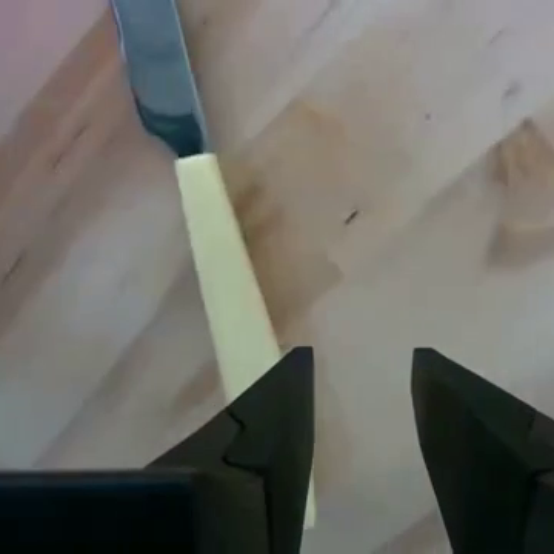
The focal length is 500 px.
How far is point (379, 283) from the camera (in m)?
0.141
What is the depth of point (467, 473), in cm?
7.6
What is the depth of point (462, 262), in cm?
13.8
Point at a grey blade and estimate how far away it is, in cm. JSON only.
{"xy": [157, 48], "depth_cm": 12.2}
